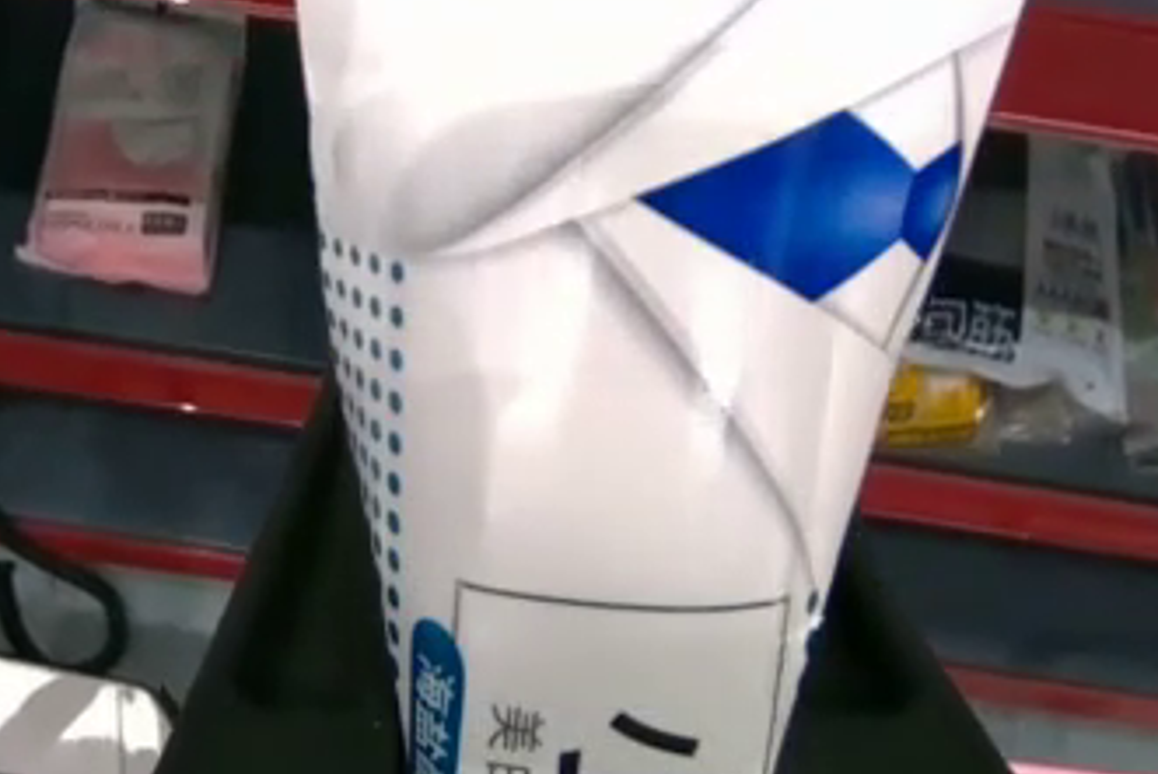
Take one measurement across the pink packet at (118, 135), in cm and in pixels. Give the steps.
Real size ≈ 12.1 cm
Endpoints: (49, 125), (229, 153)
Size in the image = √((229 - 49)² + (153 - 125)²) = 182 px
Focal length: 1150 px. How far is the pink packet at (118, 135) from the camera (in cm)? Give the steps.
Distance = focal length · real size / size in the image = 1150 · 12.1 / 182 = 76.5 cm
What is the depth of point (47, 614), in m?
1.163
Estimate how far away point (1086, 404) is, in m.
0.644
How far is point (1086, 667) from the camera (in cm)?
112.3
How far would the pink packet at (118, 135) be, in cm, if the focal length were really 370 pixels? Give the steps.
Distance = focal length · real size / size in the image = 370 · 12.1 / 182 = 24.6 cm
